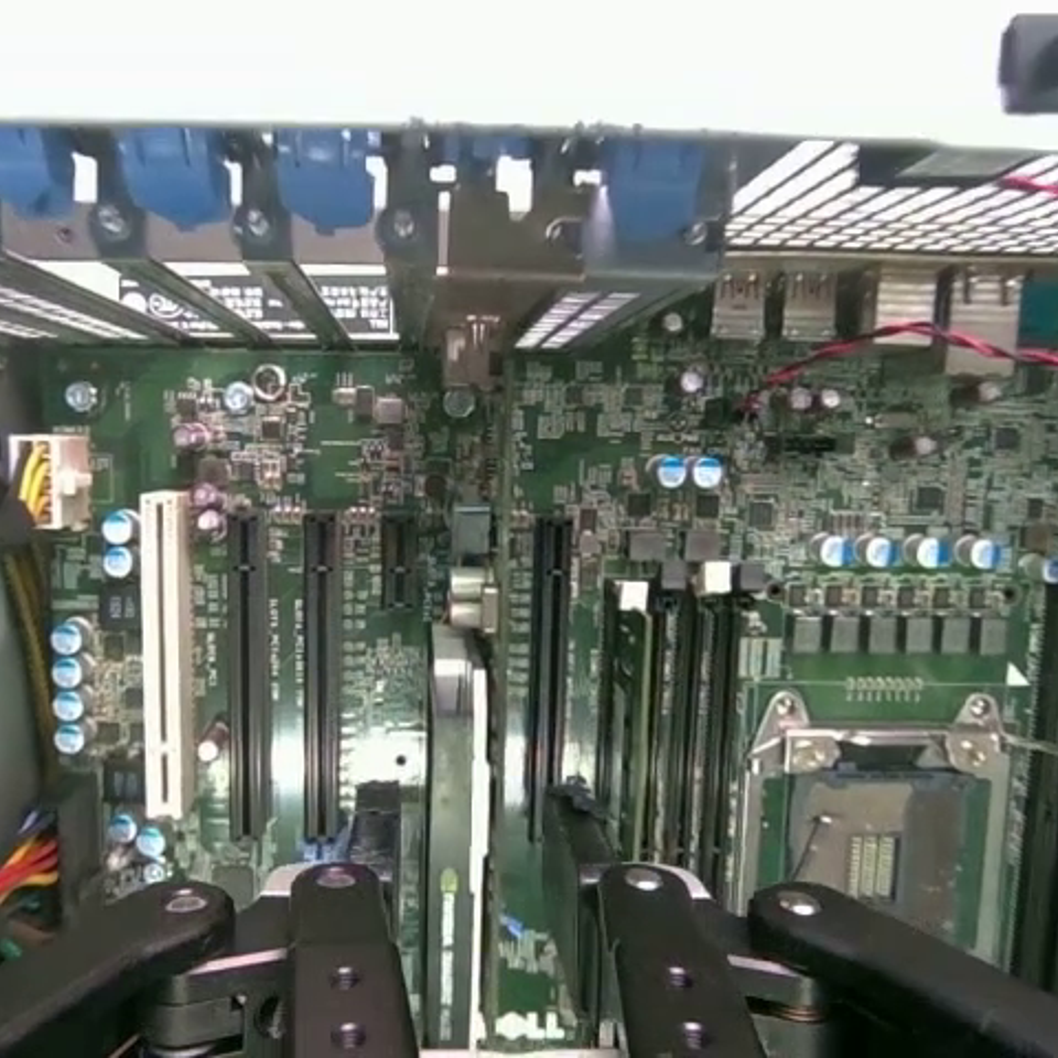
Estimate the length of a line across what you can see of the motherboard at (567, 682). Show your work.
True size ~ 27.1 cm
Edges: (56, 712), (1044, 656)
Apparent size = sqrt((1044 - 56)**2 + (712 - 656)**2) = 990 px
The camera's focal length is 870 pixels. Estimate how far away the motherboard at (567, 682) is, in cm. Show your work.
Distance = focal length * true size / apparent size = 870 * 27.1 / 990 = 23.8 cm
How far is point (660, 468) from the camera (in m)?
0.226
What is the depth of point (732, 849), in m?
0.244
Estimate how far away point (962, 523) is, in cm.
23.6
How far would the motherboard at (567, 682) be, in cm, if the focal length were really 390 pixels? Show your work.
Distance = focal length * true size / apparent size = 390 * 27.1 / 990 = 10.7 cm
